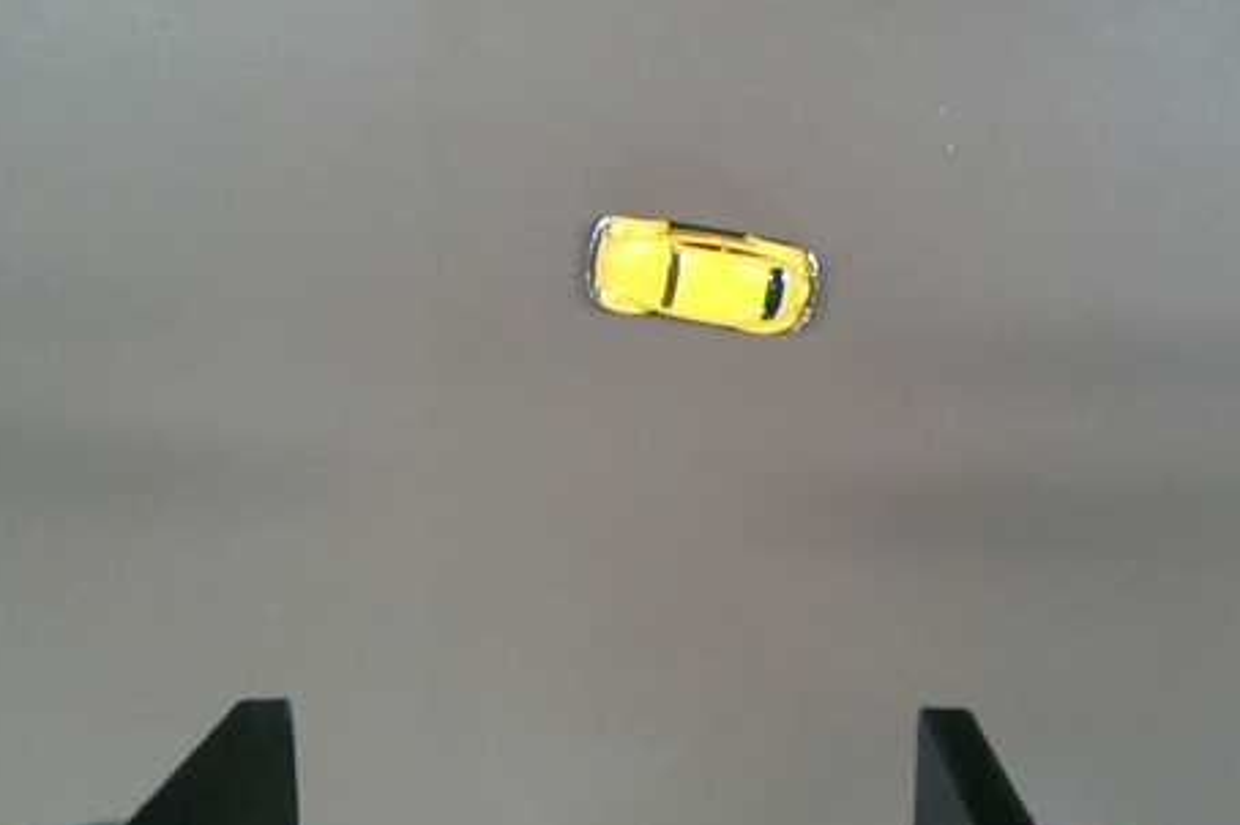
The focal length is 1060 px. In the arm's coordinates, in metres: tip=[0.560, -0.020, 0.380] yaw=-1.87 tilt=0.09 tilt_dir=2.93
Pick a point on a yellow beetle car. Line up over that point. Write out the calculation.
Yellow beetle car: at (651, 266)
Where the gripper would land: (648, 314)
Error right in the picture: about 0.002 m
Error up in the picture: about 0.026 m
Picture right, in the arm's axes = (cos(yaw), sin(yaw)) = (cos(-1.87), sin(-1.87)) = (-0.295, -0.956)
Picture up, in the arm's axes = (-sin(yaw), cos(yaw)) = (0.956, -0.295)
Move = error right * picture right + error up * picture up = 0.002 * (-0.295, -0.956) + 0.026 * (0.956, -0.295) = (0.024, -0.010) m
Target = tip + move = (0.560, -0.020) + (0.024, -0.010) = (0.584, -0.030) m
Length of the move = sqrt(0.024^2 + (-0.010)^2) = 0.026 m
Lined up to begin with (within 0.02 m)? 0.026 >= 0.02, so no
